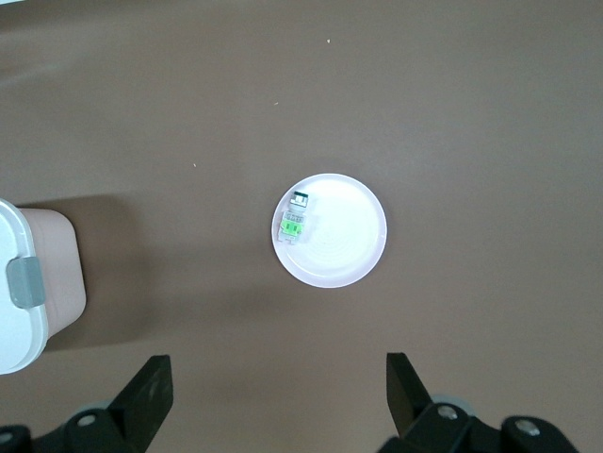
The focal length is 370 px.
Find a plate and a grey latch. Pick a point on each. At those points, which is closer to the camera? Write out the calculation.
Plate: at (340, 244), depth ≈ 60.5 cm
Grey latch: at (24, 271), depth ≈ 46.3 cm
Comparison: 46.3 < 60.5
Closer to the camera: grey latch
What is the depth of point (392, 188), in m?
0.597
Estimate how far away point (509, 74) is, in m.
0.577
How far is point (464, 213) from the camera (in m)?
0.596
